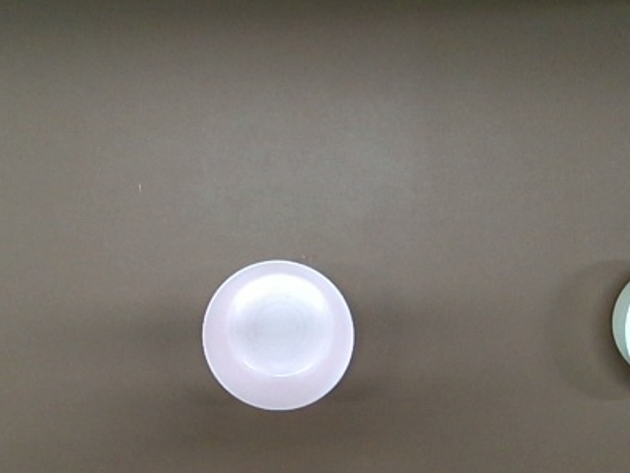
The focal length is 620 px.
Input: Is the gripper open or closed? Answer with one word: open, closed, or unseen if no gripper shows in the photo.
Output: Unseen
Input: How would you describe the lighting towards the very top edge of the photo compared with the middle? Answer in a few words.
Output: Darker at the top edge
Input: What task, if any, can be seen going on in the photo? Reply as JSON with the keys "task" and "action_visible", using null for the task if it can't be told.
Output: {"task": null, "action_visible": false}
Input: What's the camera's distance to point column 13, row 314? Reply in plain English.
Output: Approximately 0.514 metres.
